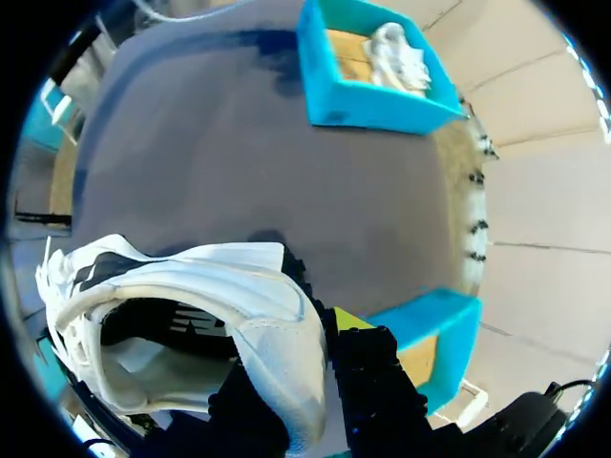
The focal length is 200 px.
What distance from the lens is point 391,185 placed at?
1.302 feet

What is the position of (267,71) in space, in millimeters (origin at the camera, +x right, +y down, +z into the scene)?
(-110, -353, 317)

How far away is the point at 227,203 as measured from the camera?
0.32m

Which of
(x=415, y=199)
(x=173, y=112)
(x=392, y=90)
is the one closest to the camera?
(x=392, y=90)

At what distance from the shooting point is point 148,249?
0.28 m

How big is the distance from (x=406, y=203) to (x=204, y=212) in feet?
1.32

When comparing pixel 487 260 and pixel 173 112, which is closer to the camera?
pixel 173 112

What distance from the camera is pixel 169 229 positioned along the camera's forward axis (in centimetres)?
28.9

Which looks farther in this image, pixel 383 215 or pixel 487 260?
pixel 487 260

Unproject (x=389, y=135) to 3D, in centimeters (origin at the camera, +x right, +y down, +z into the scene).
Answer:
(16.0, -22.2, 39.3)

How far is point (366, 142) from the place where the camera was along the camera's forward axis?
1.239 ft

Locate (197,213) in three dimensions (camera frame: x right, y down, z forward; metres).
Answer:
(-0.211, -0.037, 0.303)

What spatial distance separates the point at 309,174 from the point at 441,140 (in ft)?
5.62

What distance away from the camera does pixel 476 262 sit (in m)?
1.60

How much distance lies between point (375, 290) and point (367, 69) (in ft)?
1.76

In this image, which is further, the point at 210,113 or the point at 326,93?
the point at 210,113

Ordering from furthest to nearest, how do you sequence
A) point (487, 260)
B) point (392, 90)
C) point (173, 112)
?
1. point (487, 260)
2. point (173, 112)
3. point (392, 90)

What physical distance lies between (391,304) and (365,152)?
0.33 meters

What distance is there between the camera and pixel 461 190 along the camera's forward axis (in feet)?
4.90

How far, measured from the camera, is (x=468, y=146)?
153.3 centimetres

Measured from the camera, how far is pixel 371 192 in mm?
385

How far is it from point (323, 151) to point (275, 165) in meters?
0.09

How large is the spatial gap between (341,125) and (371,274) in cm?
30.6
